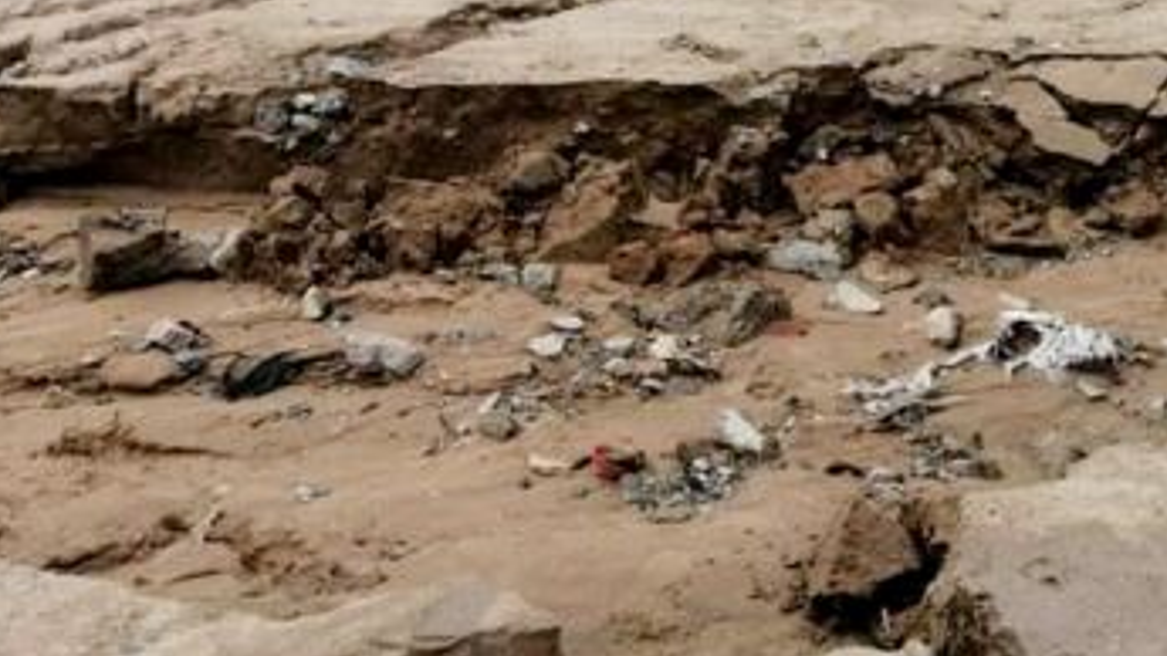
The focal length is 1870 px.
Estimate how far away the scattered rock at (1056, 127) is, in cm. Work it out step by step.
Opposite edges: (1004, 82), (1104, 165)
True size ≈ 30.4 cm
Apparent size = √((1104 - 1004)² + (165 - 82)²) = 130 px
Distance from the camera = focal length · true size / apparent size = 1870 · 30.4 / 130 = 437.3 cm
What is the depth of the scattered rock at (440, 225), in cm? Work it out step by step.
Opposite edges: (380, 216), (498, 216)
True size ≈ 26.3 cm
Apparent size = 498 - 380 = 118 px
Distance from the camera = focal length · true size / apparent size = 1870 · 26.3 / 118 = 416.8 cm
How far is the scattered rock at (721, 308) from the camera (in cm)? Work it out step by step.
Opposite edges: (651, 320), (793, 308)
True size ≈ 29.6 cm
Apparent size = √((793 - 651)² + (320 - 308)²) = 143 px
Distance from the camera = focal length · true size / apparent size = 1870 · 29.6 / 143 = 387.1 cm
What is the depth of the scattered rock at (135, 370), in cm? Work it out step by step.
Opposite edges: (97, 372), (186, 372)
True size ≈ 17.4 cm
Apparent size = 186 - 97 = 89 px
Distance from the camera = focal length · true size / apparent size = 1870 · 17.4 / 89 = 365.6 cm
